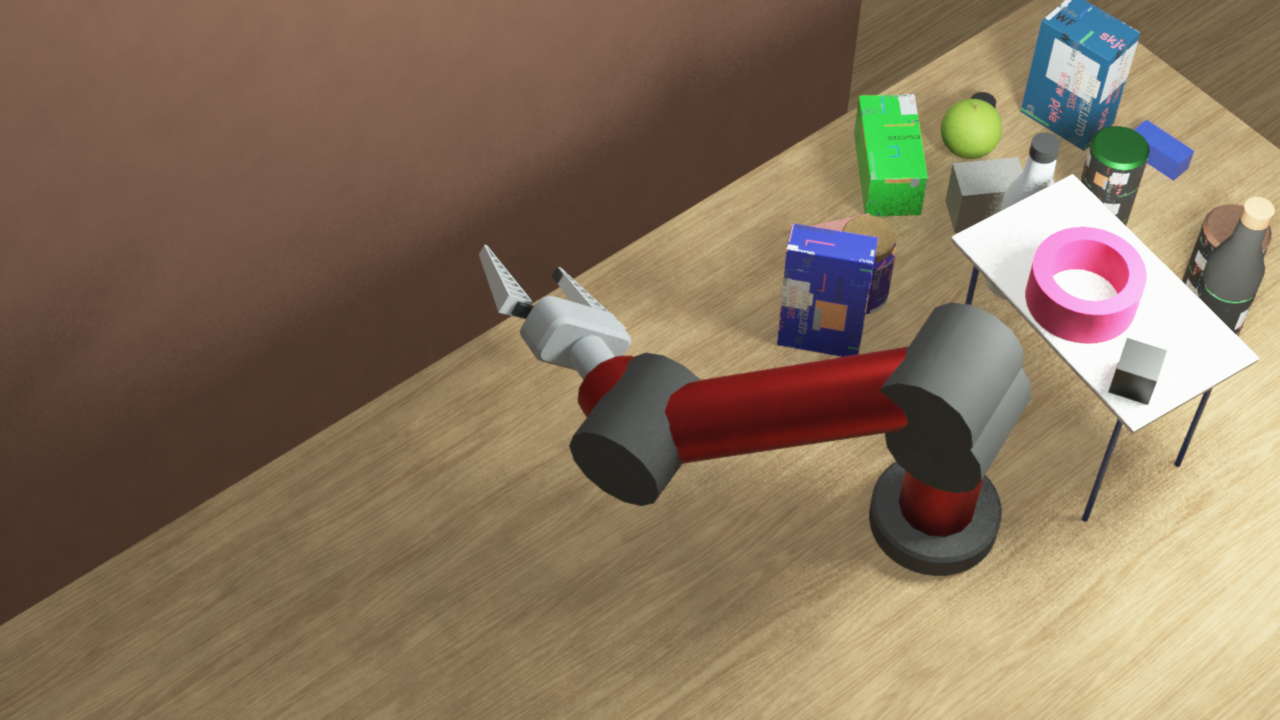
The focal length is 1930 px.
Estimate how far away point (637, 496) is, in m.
1.87
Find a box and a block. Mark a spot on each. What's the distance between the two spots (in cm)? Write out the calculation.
Box: pixel (1079, 71), depth ≈ 224.3 cm
Block: pixel (1165, 151), depth ≈ 228.1 cm
Difference across the image ≈ 14.2 cm
Depth difference = 228.1 - 224.3 = 3.8 cm
Distance = sqrt(difference across the image^2 + depth difference^2) = sqrt(14.2^2 + 3.8^2) = 14.7 cm
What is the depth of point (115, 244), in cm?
221.5
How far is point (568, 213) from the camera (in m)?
2.78
